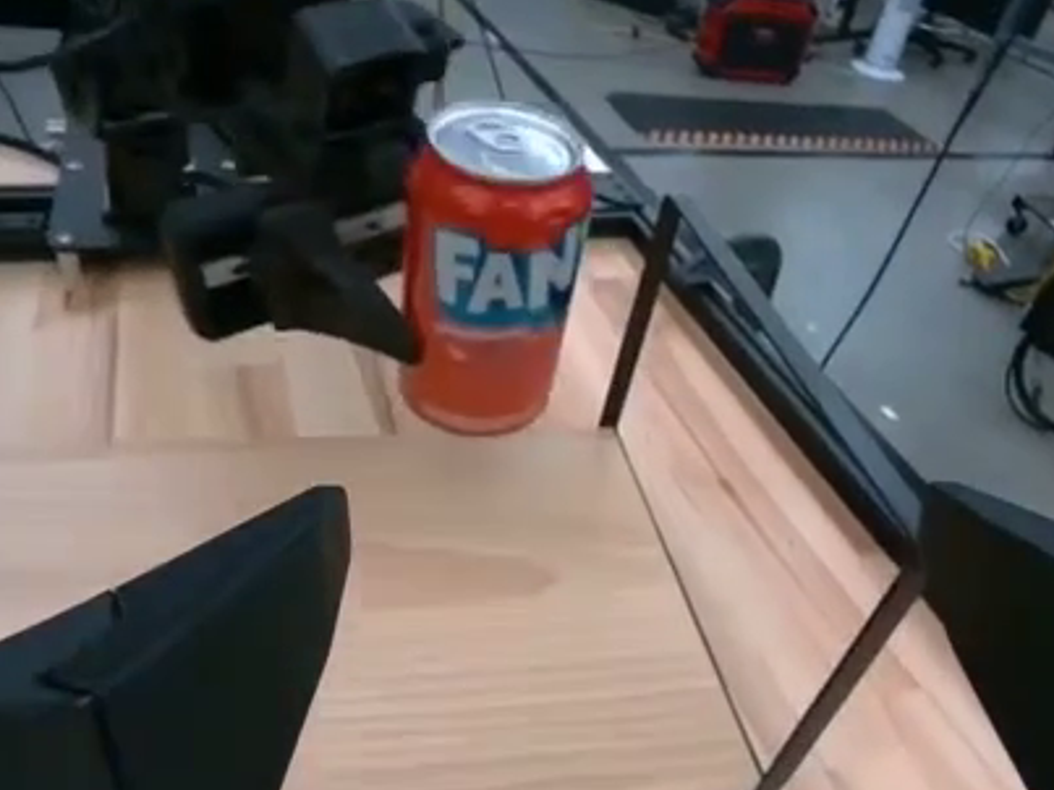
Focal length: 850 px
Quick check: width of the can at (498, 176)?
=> The physical width of the can at (498, 176) comes out to 6.2 centimetres.
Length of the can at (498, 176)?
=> The longest measurement of the can at (498, 176) is around 12.4 centimetres.
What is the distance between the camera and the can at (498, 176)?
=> The camera sees the can at (498, 176) at a depth of 27.0 centimetres.
